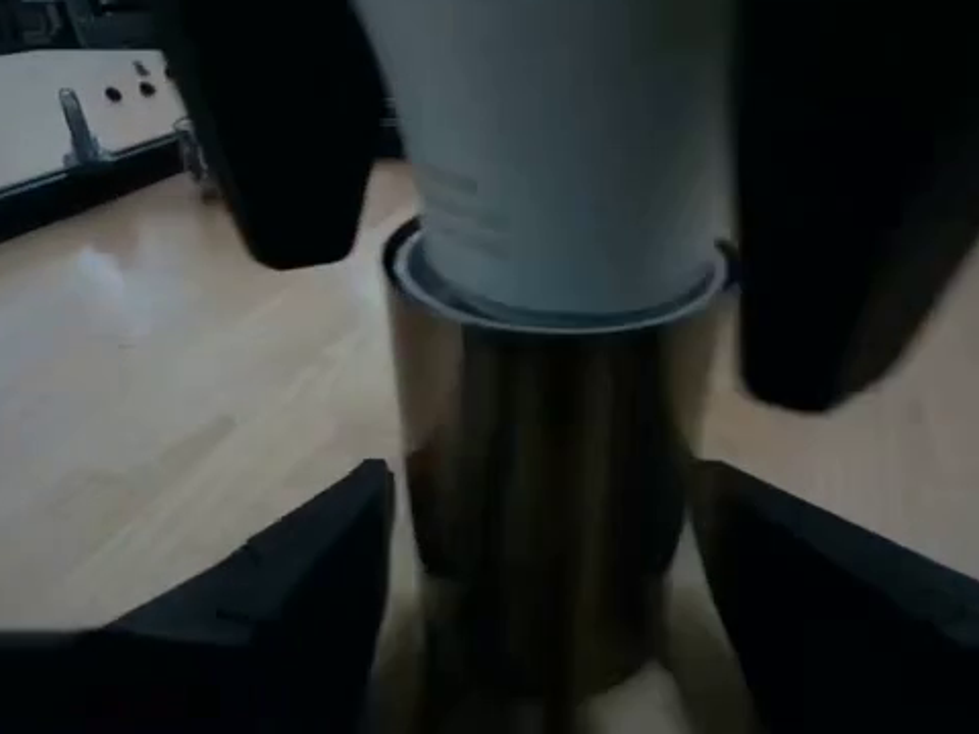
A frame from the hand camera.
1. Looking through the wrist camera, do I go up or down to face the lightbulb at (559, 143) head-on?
Up
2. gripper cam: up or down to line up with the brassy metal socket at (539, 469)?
Up
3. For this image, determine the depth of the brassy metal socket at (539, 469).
87 mm
